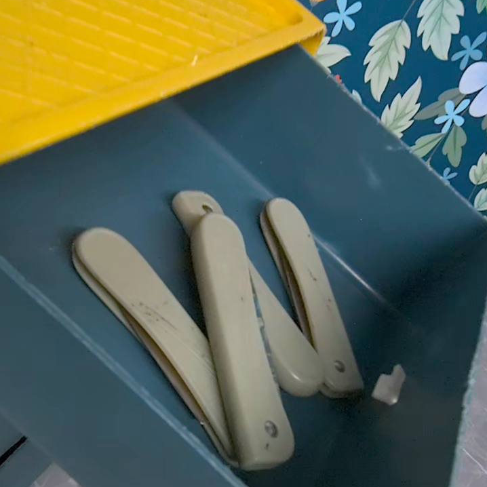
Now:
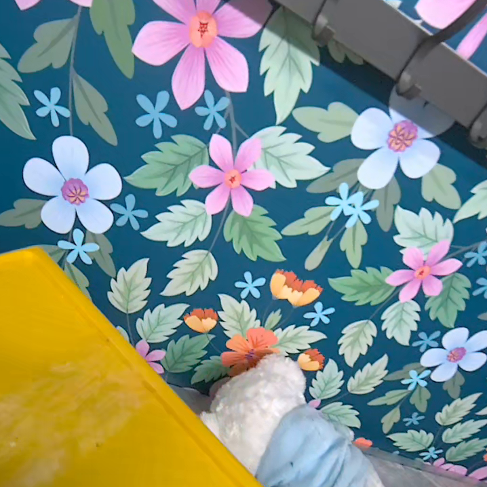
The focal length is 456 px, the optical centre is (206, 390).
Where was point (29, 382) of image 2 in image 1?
out of view
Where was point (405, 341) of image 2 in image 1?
[443, 53]
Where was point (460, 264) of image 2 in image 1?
out of view
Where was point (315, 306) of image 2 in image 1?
[338, 1]
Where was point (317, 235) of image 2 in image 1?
out of view
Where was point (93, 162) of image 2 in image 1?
out of view
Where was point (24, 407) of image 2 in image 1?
out of view
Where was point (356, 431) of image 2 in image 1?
hidden
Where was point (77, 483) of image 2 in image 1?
out of view
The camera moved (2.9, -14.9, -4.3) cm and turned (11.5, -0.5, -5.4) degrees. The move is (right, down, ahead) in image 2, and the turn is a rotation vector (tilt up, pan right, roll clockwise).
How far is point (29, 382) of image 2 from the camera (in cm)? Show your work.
In image 1: out of view, so can't triangulate
Estimated depth ~ 22.4 cm
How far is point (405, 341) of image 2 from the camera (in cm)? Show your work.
In image 1: (443, 53)
Lens distortion: small, but non-square pixels can throw off triangulation
Estimated depth ~ 57.6 cm
